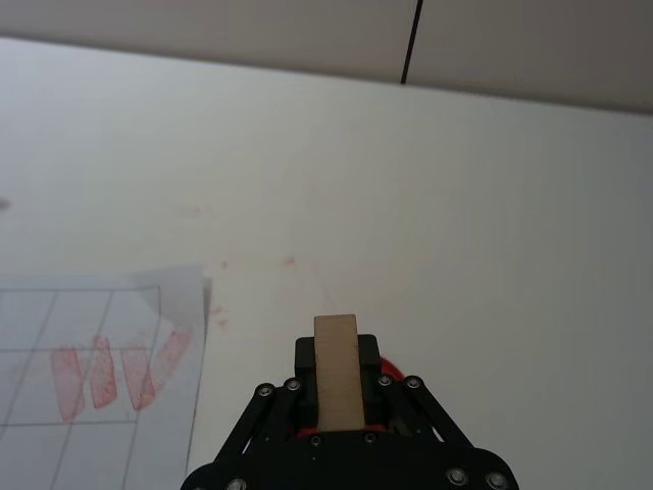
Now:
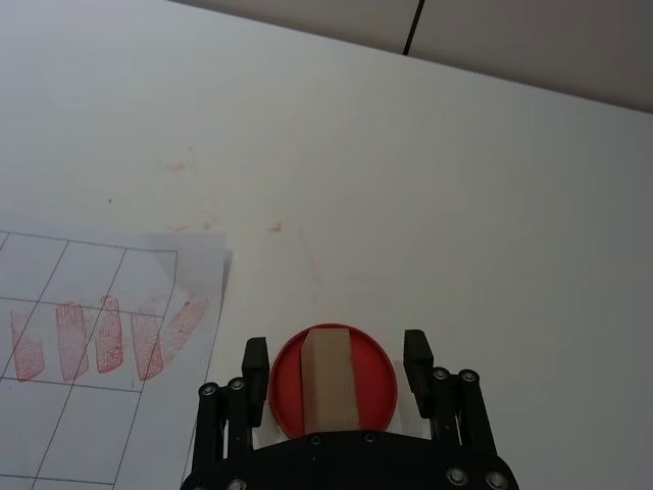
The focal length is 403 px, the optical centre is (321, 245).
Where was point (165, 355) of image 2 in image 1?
[156, 385]
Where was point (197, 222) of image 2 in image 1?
[177, 257]
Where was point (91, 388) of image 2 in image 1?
[88, 424]
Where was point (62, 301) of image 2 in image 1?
[56, 345]
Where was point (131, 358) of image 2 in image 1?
[124, 391]
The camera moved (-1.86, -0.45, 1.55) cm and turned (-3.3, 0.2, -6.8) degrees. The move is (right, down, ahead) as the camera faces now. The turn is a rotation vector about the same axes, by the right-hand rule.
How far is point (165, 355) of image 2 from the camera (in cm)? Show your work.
Match in image 1: (156, 385)
Lens distortion: small
Without the rotation = (156, 385) rotated by (3.3, -0.2, 6.8) degrees = (143, 340)
Shift in x = 143 − 165 = -22 px
Pixels from centre = 143 − 321 = -178 px
Depth = (focal length × move right − pixels from centre × move ahead) / shift = (403 × (-1.86) − (-178) × 1.55) / (-22) = (-749.58 − (-275.9)) / (-22) = -473.68 / (-22) = 21.5 cm
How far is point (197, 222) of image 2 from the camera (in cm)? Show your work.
Match in image 1: (177, 257)
Lens distortion: small
Without the rotation = (177, 257) rotated by (3.3, -0.2, 6.8) degrees = (176, 217)
Shift in x = 176 − 197 = -21 px
Pixels from centre = 176 − 321 = -145 px
Depth = (focal length × move right − pixels from centre × move ahead) / shift = (403 × (-1.86) − (-145) × 1.55) / (-21) = (-749.58 − (-224.75)) / (-21) = -524.83 / (-21) = 25.0 cm
